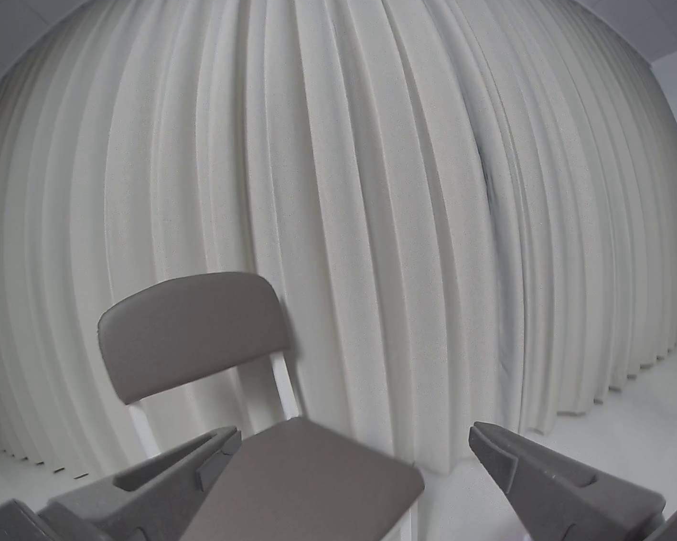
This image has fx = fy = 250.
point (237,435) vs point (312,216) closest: Point (237,435)
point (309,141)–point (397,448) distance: 101.4 centimeters
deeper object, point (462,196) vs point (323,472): Point (462,196)
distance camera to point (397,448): 65.7 centimeters
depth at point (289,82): 68.2 centimeters
